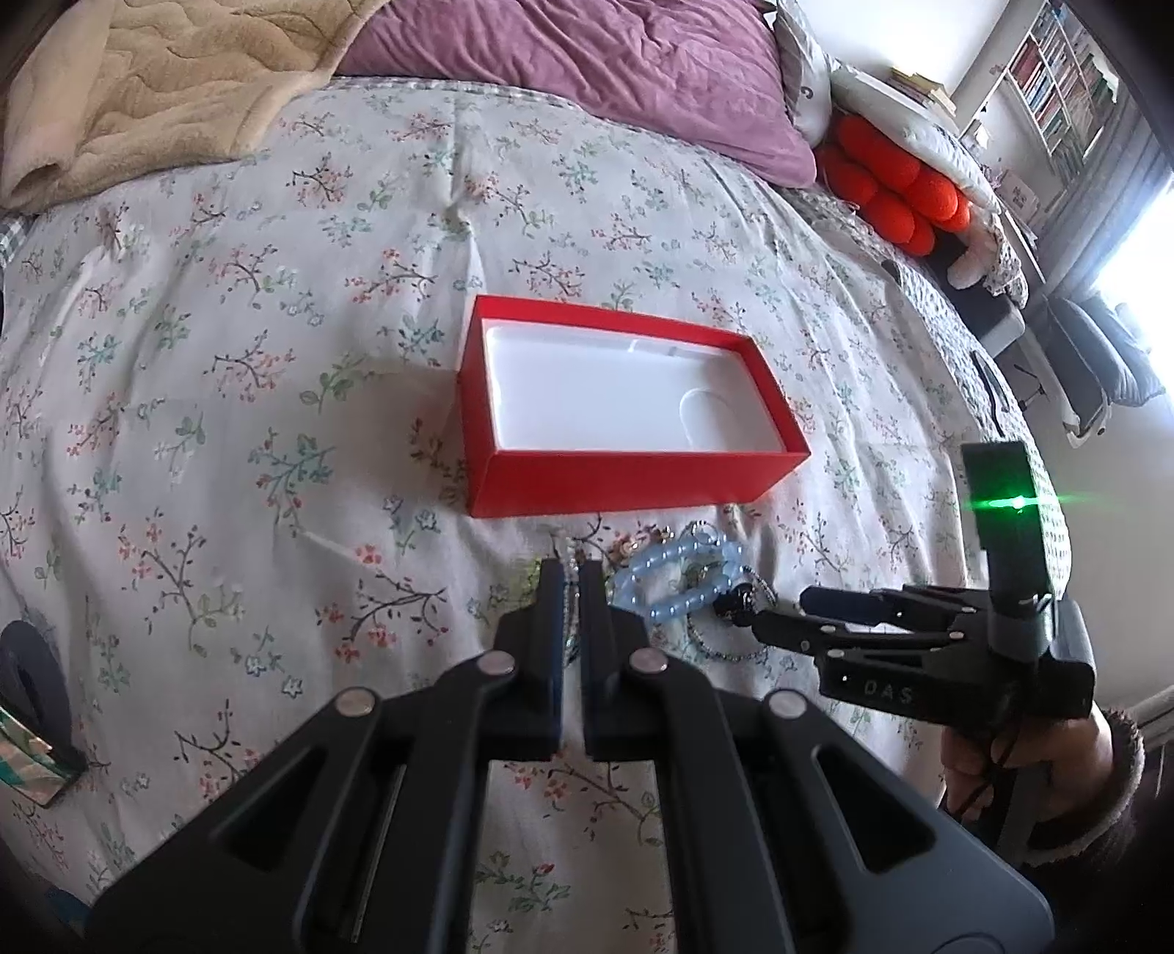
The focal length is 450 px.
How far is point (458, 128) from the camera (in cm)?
32.0
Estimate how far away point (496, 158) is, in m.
0.329
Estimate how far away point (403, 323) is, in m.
0.246
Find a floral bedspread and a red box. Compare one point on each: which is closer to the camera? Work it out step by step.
Floral bedspread: at (238, 531), depth ≈ 16.4 cm
Red box: at (540, 352), depth ≈ 22.8 cm
Depths: 16.4 < 22.8
Closer: floral bedspread
